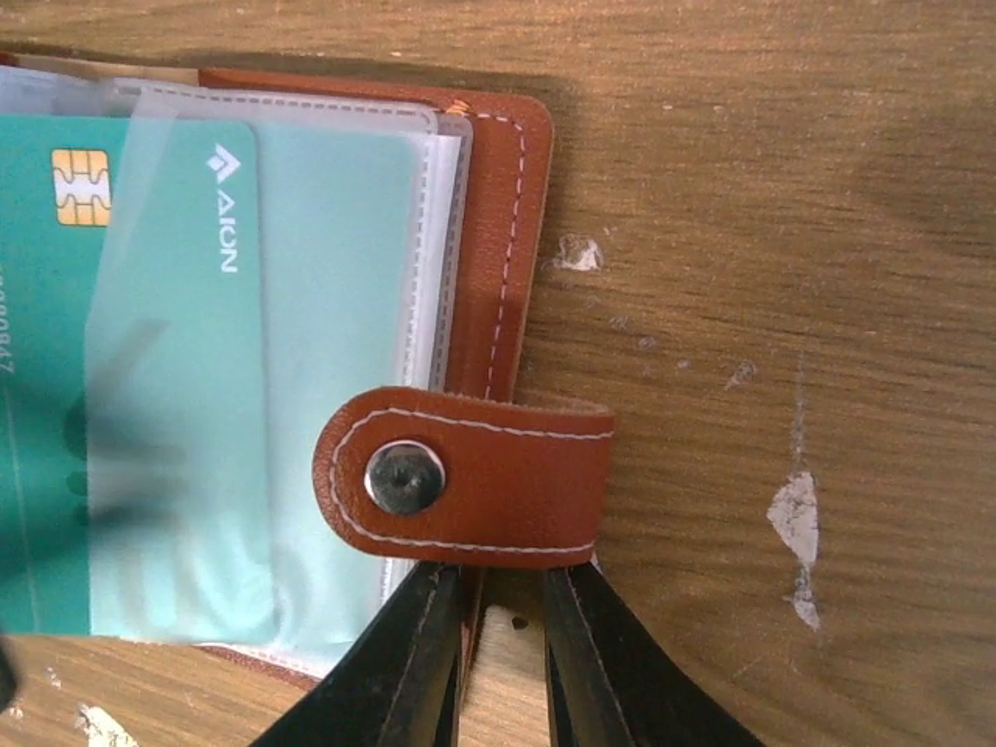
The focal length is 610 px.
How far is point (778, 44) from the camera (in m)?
0.08
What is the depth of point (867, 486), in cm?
8.2
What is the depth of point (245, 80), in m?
0.10
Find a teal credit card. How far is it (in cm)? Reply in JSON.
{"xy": [133, 366], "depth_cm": 9.5}
